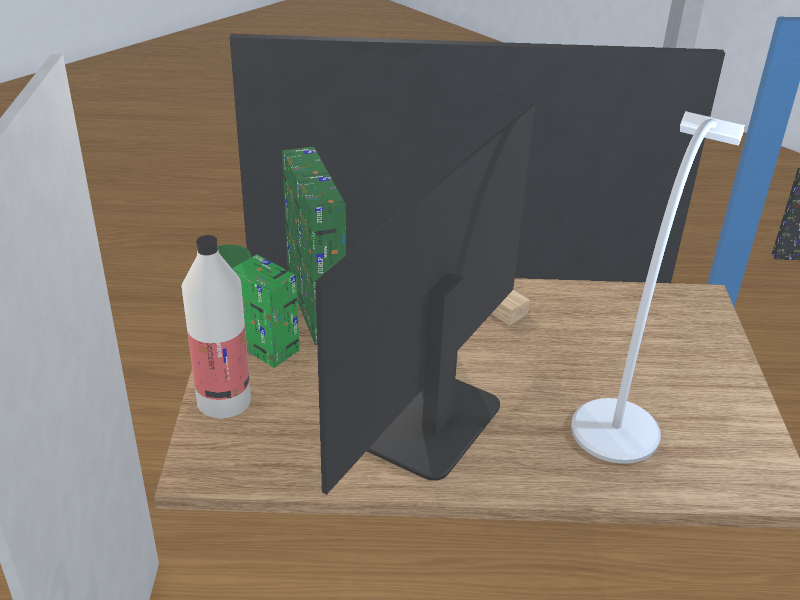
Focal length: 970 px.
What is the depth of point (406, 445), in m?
1.503
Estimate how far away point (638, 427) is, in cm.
153.8
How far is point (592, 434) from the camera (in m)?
1.522
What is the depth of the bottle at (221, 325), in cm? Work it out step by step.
Physical size ≈ 8.5 cm
Edge pixels: (187, 329), (244, 324)
Size in the image = √((244 − 187)² + (329 − 324)²) = 57 px
Distance = focal length × physical size / size in the image = 970 × 8.5 / 57 = 144.6 cm
